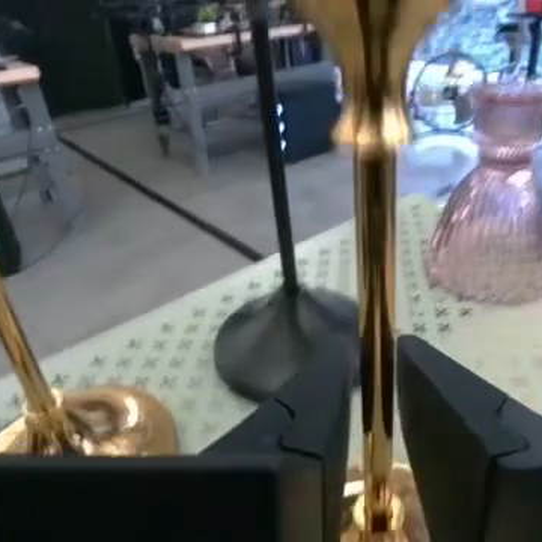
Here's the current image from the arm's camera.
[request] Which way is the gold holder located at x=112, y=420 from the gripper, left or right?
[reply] left
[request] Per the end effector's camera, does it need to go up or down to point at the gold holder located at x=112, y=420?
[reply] down
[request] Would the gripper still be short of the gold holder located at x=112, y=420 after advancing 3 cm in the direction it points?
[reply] yes
